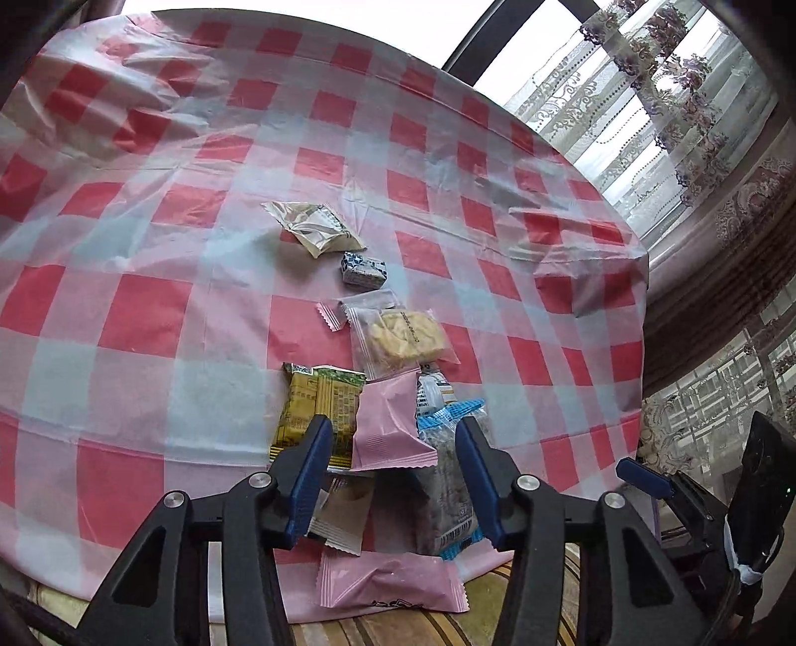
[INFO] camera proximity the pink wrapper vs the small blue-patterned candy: The pink wrapper.
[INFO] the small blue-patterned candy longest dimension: 4cm.
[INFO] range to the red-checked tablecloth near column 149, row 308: 15cm.
